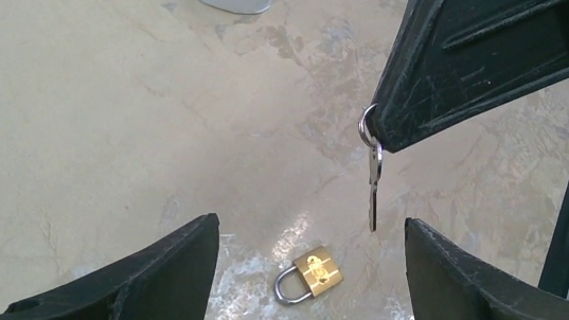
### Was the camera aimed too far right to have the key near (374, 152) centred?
no

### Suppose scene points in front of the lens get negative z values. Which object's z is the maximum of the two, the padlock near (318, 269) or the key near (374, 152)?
the key

